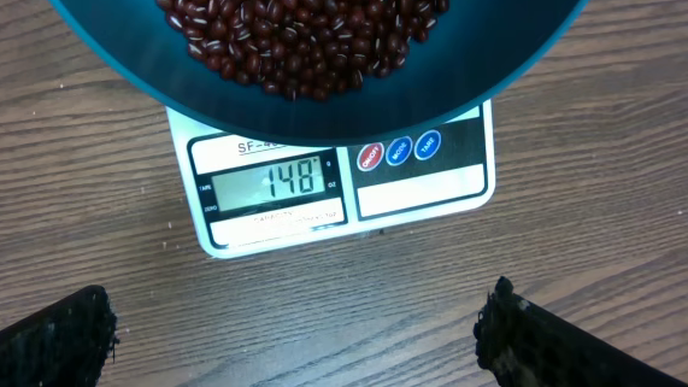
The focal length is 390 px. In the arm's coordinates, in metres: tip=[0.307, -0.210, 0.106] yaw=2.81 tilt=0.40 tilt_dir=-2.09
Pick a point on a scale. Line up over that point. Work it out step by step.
Scale: pixel (281, 195)
Going straight down, the gripper lands at: (287, 225)
Gap right in the picture ≈ -0.003 m
Gap up in the picture ≈ 0.015 m
Picture right, in the arm's axes = (cos(yaw), sin(yaw)) = (cos(2.81), sin(2.81)) = (-0.946, 0.326)
Picture up, in the arm's axes = (-sin(yaw), cos(yaw)) = (-0.326, -0.946)
Move = gap right * picture right + gap up * picture up = -0.003 * (-0.946, 0.326) + 0.015 * (-0.326, -0.946) = (-0.002, -0.015) m
Target = tip + move = (0.307, -0.210) + (-0.002, -0.015) = (0.305, -0.225) m
Distance to move = sqrt((-0.002)^2 + (-0.015)^2) = 0.015 m
Lined up already (within 0.02 m)? 0.015 < 0.02, so yes
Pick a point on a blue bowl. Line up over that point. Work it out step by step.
Blue bowl: pixel (518, 1)
Going straight down, the gripper lands at: (287, 225)
Gap right in the picture ≈ 0.072 m
Gap up in the picture ≈ 0.087 m
Picture right, in the arm's axes = (cos(yaw), sin(yaw)) = (cos(2.81), sin(2.81)) = (-0.946, 0.326)
Picture up, in the arm's axes = (-sin(yaw), cos(yaw)) = (-0.326, -0.946)
Move = gap right * picture right + gap up * picture up = 0.072 * (-0.946, 0.326) + 0.087 * (-0.326, -0.946) = (-0.096, -0.059) m
Target = tip + move = (0.307, -0.210) + (-0.096, -0.059) = (0.211, -0.269) m
Distance to move = sqrt((-0.096)^2 + (-0.059)^2) = 0.113 m
Lined up already (within 0.02 m)? 0.113 >= 0.02, so no
